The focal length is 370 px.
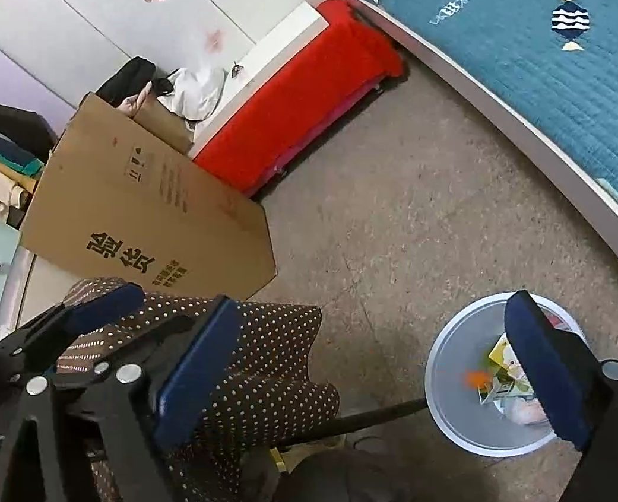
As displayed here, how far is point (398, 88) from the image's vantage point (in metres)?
1.200

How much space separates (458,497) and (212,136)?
129.4 cm

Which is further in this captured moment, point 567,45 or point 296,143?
point 296,143

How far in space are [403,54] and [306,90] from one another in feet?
1.441

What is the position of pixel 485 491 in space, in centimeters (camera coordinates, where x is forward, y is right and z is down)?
(58.0, 33.1, 52.2)

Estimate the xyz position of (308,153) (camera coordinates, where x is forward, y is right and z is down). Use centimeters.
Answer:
(140.8, -0.7, -37.9)

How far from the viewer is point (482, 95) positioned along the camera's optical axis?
1.643ft

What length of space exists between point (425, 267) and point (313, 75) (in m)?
0.720

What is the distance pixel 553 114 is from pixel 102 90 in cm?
140.2

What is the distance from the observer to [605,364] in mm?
62

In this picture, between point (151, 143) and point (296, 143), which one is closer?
point (151, 143)

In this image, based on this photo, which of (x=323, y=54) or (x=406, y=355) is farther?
(x=323, y=54)

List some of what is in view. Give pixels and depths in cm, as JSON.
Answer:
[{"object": "bin", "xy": [447, 402], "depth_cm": 51.9}, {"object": "small orange scrap", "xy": [474, 378], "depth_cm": 62.2}]

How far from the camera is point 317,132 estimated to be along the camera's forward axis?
128.7cm

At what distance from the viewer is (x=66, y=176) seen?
0.800m

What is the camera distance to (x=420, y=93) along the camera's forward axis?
1.116m

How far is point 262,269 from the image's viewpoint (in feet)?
4.076

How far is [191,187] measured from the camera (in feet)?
3.751
